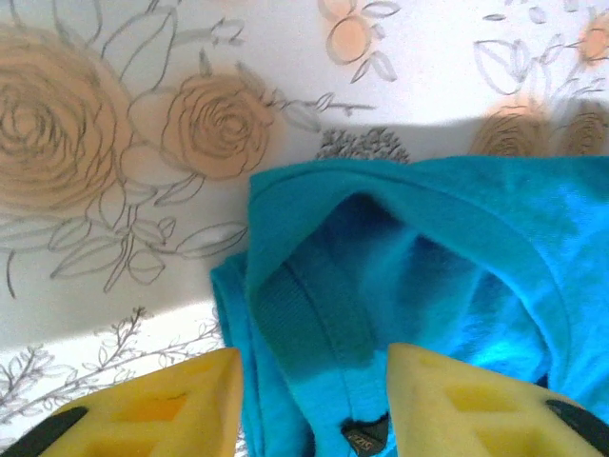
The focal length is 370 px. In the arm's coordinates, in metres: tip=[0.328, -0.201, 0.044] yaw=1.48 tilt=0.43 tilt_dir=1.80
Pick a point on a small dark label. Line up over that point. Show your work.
Small dark label: pixel (364, 436)
Going straight down, the gripper lands at: (305, 350)
Gap right in the picture ≈ 0.017 m
Gap up in the picture ≈ -0.033 m
Picture right, in the arm's axes = (cos(yaw), sin(yaw)) = (cos(1.48), sin(1.48)) = (0.091, 0.996)
Picture up, in the arm's axes = (-sin(yaw), cos(yaw)) = (-0.996, 0.091)
Move = gap right × picture right + gap up × picture up = 0.017 × (0.091, 0.996) + (-0.033) × (-0.996, 0.091) = (0.034, 0.014) m
Goal = tip + move = (0.328, -0.201) + (0.034, 0.014) = (0.362, -0.187) m
Length of the move = √(0.034² + 0.014²) = 0.037 m
Lined up already (within 0.02 m)? 0.037 ≥ 0.02, so no
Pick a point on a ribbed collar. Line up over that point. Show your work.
Ribbed collar: pixel (304, 315)
Going straight down, the gripper lands at: (305, 350)
Gap right in the picture ≈ 0.001 m
Gap up in the picture ≈ 0.009 m
Picture right, in the arm's axes = (cos(yaw), sin(yaw)) = (cos(1.48), sin(1.48)) = (0.091, 0.996)
Picture up, in the arm's axes = (-sin(yaw), cos(yaw)) = (-0.996, 0.091)
Move = gap right × picture right + gap up × picture up = 0.001 × (0.091, 0.996) + 0.009 × (-0.996, 0.091) = (-0.009, 0.002) m
Goal = tip + move = (0.328, -0.201) + (-0.009, 0.002) = (0.319, -0.199) m
Length of the move = √((-0.009)² + 0.002²) = 0.009 m
Lined up already (within 0.02 m)? 0.009 < 0.02, so yes
